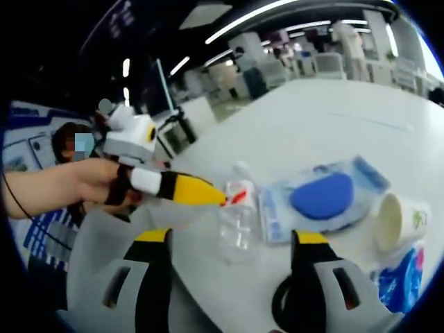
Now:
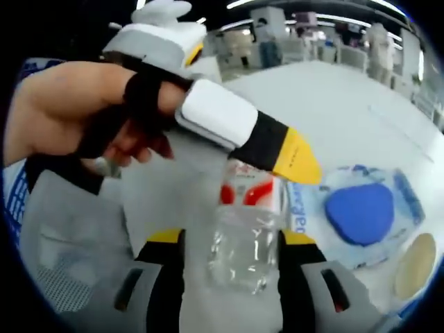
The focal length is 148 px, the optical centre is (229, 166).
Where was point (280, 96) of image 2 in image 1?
[260, 128]
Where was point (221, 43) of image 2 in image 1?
[208, 79]
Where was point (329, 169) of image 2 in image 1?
[295, 175]
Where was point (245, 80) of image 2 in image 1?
[230, 120]
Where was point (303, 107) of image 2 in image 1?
[277, 134]
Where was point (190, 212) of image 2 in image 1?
[206, 222]
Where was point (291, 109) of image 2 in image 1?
[268, 139]
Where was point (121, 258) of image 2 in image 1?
hidden
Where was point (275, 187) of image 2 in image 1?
[248, 193]
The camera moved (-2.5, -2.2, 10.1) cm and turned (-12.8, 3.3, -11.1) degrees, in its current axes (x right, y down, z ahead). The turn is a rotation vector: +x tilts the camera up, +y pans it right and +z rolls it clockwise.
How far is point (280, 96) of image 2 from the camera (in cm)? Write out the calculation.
Same point in image 1: (260, 128)
Lens distortion: too large to triangulate
Estimated depth ~ 32.8 cm
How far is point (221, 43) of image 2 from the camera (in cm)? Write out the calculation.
Same point in image 1: (208, 79)
Lens distortion: too large to triangulate
Estimated depth ~ 343.5 cm
